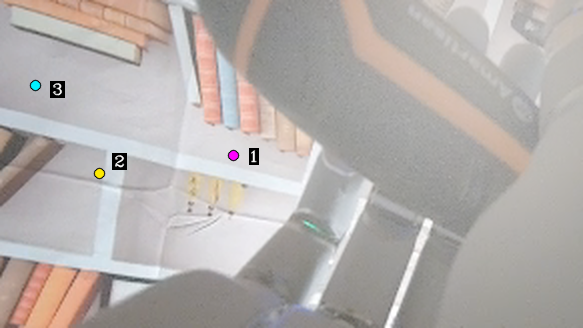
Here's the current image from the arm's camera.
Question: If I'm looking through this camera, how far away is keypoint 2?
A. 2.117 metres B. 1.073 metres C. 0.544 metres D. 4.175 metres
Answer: C

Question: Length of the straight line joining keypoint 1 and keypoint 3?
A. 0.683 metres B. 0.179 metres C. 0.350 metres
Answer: B

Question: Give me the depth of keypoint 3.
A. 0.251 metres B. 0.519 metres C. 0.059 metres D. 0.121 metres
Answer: B

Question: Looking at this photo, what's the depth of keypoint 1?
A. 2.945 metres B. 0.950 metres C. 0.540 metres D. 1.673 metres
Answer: C

